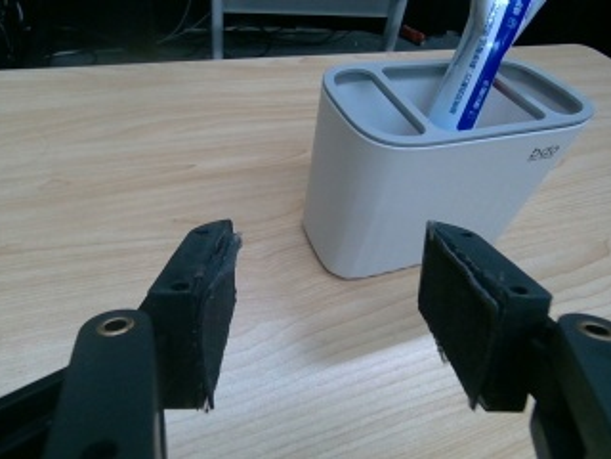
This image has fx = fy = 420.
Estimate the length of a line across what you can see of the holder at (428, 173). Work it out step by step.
Actual size ≈ 14.3 cm
Opposite edges: (312, 169), (552, 169)
Size in pixels = 552 − 312 = 240 px
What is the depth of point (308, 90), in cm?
43.6
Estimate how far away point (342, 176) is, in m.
0.219
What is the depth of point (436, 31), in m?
2.233
